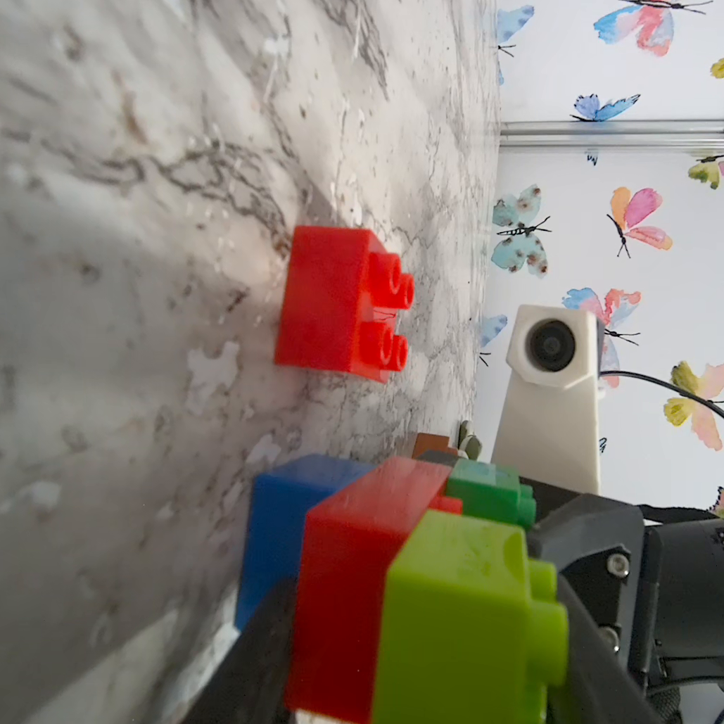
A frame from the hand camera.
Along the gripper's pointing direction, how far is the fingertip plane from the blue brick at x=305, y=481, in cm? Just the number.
1.6

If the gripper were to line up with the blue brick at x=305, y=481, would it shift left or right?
left

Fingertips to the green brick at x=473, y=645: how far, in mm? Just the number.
38

